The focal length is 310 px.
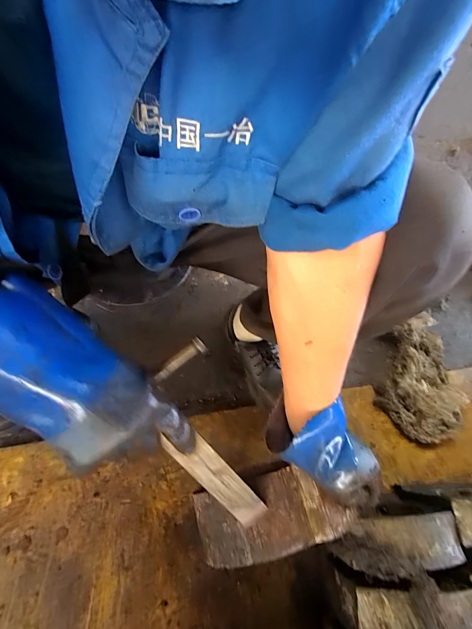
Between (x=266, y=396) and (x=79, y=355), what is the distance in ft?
1.418

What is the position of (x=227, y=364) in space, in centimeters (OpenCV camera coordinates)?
(-1.9, 11.4, 70.8)

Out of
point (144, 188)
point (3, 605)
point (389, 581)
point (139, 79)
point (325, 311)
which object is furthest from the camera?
point (3, 605)

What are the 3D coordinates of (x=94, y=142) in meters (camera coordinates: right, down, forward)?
(-0.081, -0.098, 0.182)

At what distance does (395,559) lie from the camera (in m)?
0.389

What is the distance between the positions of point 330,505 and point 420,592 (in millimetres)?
153

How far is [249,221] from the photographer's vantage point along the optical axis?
9.57 inches

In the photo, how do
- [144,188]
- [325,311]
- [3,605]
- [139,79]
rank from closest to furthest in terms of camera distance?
[139,79], [144,188], [325,311], [3,605]

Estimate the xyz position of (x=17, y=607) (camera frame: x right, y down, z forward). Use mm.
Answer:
(-347, 465, 492)

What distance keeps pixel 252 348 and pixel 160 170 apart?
0.430 meters

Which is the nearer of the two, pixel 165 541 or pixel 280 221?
pixel 280 221

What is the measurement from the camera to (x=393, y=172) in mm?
215

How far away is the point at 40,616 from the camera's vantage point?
48.7 cm

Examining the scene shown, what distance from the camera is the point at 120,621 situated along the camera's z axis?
0.488 meters

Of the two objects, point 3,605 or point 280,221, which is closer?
point 280,221

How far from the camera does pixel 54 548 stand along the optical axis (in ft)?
1.730

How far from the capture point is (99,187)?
0.203m

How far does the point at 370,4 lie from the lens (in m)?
0.144

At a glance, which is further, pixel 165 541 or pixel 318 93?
pixel 165 541

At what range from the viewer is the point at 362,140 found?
0.189 metres

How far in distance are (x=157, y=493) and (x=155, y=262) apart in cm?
43.3

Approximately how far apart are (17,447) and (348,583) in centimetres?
60.5

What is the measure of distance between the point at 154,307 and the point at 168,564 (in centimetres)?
48.5
